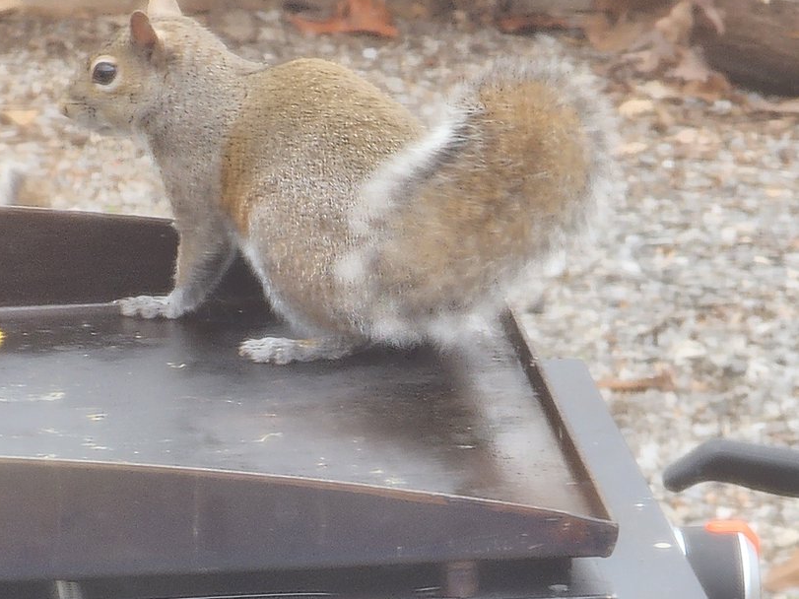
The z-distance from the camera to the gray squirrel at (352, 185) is 1195 mm.
